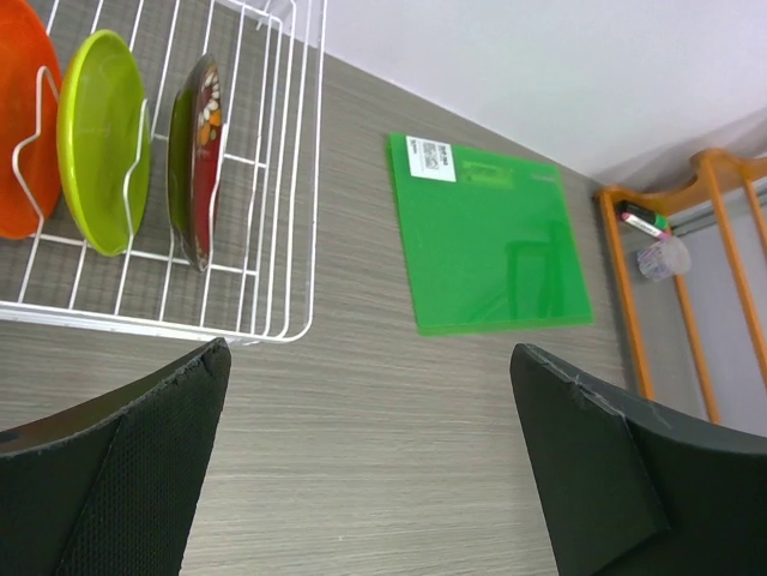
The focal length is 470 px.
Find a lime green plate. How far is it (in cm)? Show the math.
Pixel: (106, 138)
Endpoints: (104, 30), (104, 255)
Span in pixels = 255 - 30 = 225 px
Real span ≈ 14.0 cm
Depth = focal length · real span / span in pixels = 470 · 14.0 / 225 = 29.2 cm
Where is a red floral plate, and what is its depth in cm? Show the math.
Pixel: (198, 156)
Endpoints: (186, 256), (201, 56)
Span in pixels = √((201 - 186)² + (256 - 56)²) = 201 px
Real span ≈ 13.4 cm
Depth = focal length · real span / span in pixels = 470 · 13.4 / 201 = 31.3 cm
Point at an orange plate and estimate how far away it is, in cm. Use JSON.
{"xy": [18, 120], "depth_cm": 30.0}
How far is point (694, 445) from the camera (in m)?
0.064
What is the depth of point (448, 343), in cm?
52.7
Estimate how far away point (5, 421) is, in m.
0.312
